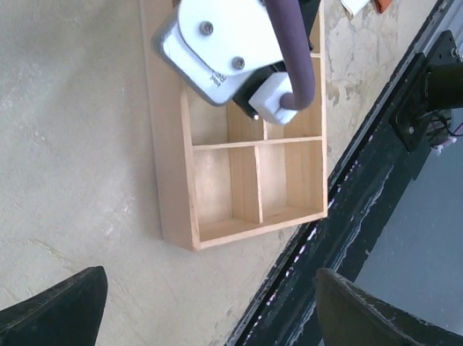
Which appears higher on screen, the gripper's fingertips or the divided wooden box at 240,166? The divided wooden box at 240,166.
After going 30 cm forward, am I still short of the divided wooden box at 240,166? No.
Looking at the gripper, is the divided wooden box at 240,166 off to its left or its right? right
